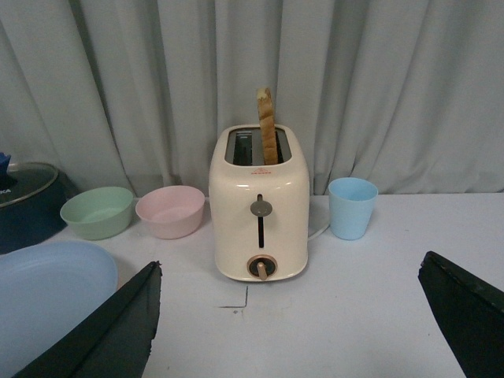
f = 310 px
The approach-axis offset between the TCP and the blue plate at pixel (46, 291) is 8.6 in.
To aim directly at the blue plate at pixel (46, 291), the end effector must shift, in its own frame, down.
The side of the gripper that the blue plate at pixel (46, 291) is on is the left.
